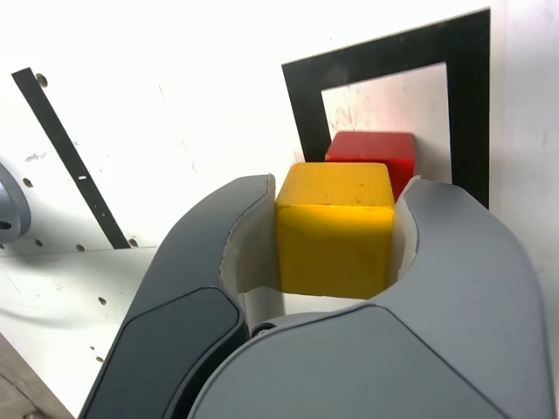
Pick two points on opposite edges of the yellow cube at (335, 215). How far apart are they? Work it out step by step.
Physical size ≈ 5.2 cm
Edge pixels: (335, 161), (335, 297)
Size in the image = 297 - 161 = 136 px
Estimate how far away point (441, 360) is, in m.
0.053
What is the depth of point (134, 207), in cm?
26.6
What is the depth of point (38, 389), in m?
2.549
